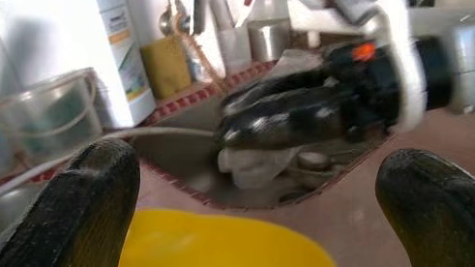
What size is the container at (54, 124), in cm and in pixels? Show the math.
Physical span: about 9.2 cm
Opposite edges: (39, 83), (66, 153)
Span in pixels = sqrt((66 - 39)^2 + (153 - 83)^2) = 75 px
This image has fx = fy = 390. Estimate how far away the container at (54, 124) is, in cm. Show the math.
Distance from the camera = focal length * physical span / span in pixels = 390 * 9.2 / 75 = 47.8 cm
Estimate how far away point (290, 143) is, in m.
0.229
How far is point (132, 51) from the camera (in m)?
0.550
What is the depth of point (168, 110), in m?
0.615
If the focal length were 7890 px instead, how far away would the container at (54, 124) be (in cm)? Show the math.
Distance from the camera = focal length * physical span / span in pixels = 7890 * 9.2 / 75 = 967.8 cm
